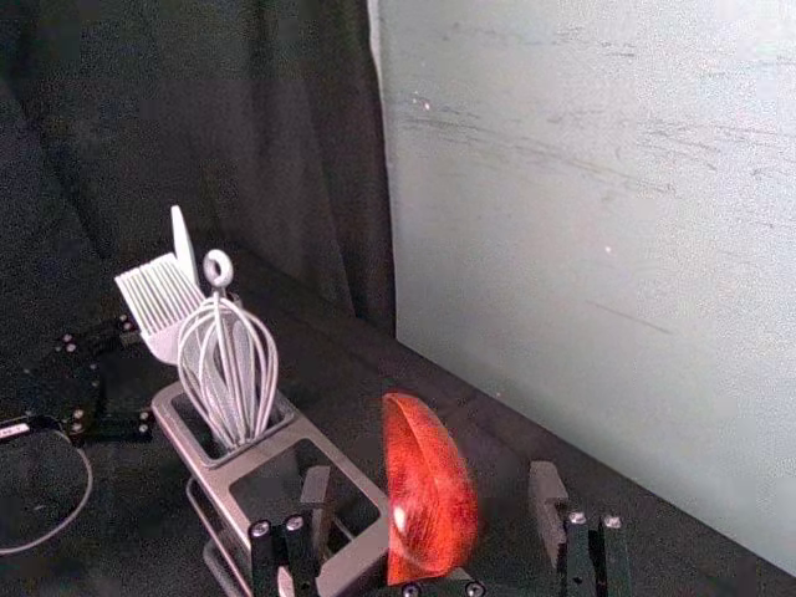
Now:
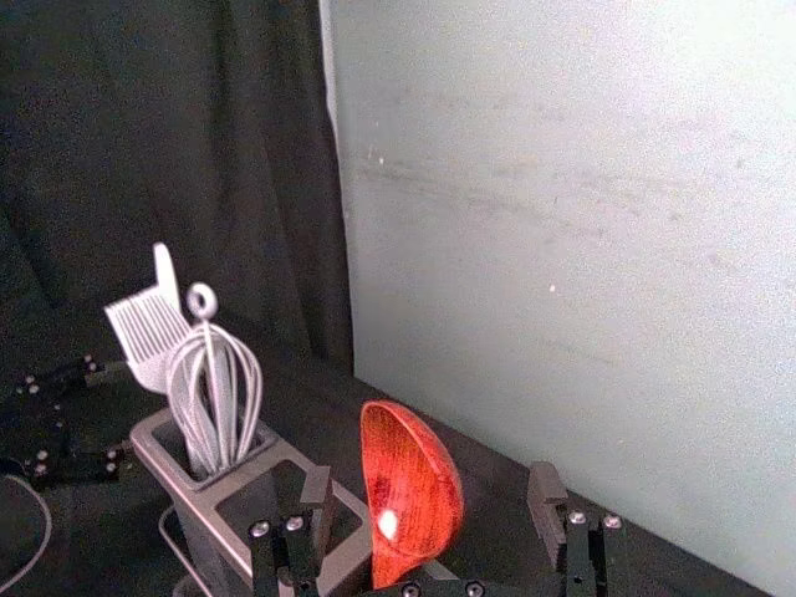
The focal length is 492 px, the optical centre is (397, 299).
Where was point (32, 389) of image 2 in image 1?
[70, 348]
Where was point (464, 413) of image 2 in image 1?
[507, 374]
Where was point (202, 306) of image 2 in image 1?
[218, 274]
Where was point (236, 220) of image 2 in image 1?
[277, 172]
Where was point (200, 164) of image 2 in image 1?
[240, 113]
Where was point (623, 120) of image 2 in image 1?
[705, 56]
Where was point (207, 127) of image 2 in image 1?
[245, 73]
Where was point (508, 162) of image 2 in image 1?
[565, 108]
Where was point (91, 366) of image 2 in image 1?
[126, 325]
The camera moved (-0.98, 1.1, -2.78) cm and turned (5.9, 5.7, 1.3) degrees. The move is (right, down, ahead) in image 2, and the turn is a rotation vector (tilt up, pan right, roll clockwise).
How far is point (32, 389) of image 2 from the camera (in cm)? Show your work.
Same point in image 1: (70, 348)
Lens distortion: small
With the camera's turn undone = (70, 348) rotated by (-5.9, -5.7, -1.3) degrees = (-11, 415)
Shift in x = -11 - 32 = -43 px
Pixels from centre = -11 - 397 = -408 px
Depth = (focal length · move right - pixels from centre · move ahead) / shift = (492 · (-0.98) - (-408) · (-2.78)) / (-43) = (-482.16 - 1134.24) / (-43) = -1616.4 / (-43) = 37.6 cm
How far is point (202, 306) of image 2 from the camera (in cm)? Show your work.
Same point in image 1: (218, 274)
Lens distortion: small
With the camera's turn undone = (218, 274) rotated by (-5.9, -5.7, -1.3) degrees = (160, 330)
Shift in x = 160 - 202 = -42 px
Pixels from centre = 160 - 397 = -237 px
Depth = (focal length · move right - pixels from centre · move ahead) / shift = (492 · (-0.98) - (-237) · (-2.78)) / (-42) = (-482.16 - 658.86) / (-42) = -1141.02 / (-42) = 27.2 cm
